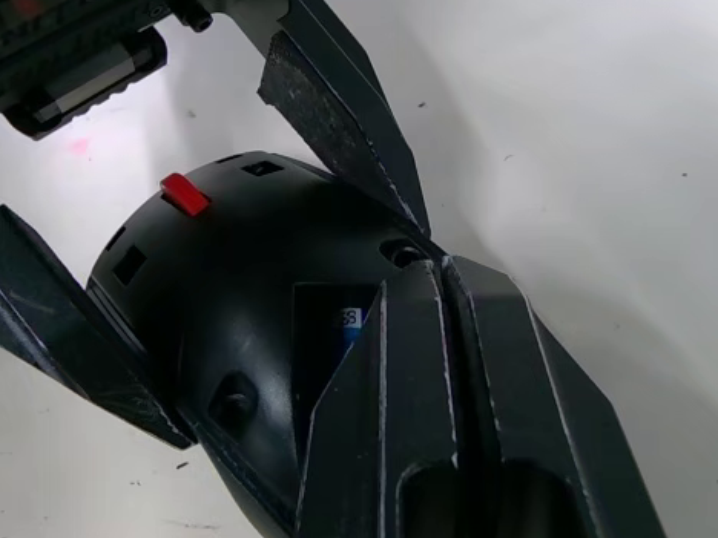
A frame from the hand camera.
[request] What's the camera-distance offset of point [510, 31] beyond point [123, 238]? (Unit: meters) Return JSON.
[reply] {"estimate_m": 0.062}
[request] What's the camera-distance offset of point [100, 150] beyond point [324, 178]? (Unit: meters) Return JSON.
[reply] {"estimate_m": 0.063}
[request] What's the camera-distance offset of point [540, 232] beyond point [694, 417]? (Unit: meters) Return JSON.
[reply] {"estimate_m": 0.030}
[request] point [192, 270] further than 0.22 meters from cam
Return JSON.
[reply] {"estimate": false}
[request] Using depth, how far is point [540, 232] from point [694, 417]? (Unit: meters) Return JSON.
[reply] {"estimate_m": 0.055}
